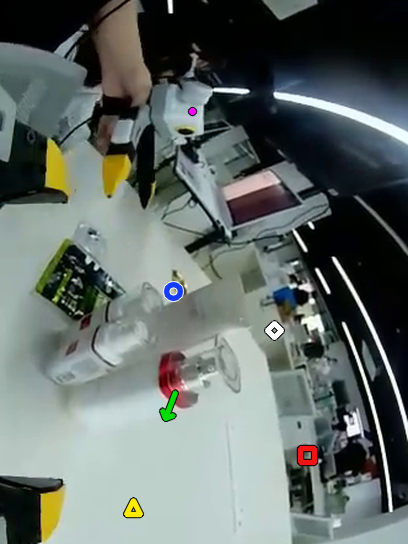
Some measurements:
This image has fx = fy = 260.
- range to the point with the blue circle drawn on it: 56.2 cm.
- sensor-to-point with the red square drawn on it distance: 182.9 cm.
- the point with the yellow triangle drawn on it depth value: 19.0 cm.
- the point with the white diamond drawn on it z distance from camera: 263.1 cm.
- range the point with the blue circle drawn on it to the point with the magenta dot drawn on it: 37.8 cm.
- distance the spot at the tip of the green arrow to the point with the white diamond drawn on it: 247.0 cm.
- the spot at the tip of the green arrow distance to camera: 33.1 cm.
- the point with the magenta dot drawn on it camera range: 28.8 cm.
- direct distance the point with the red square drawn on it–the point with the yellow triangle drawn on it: 241.6 cm.
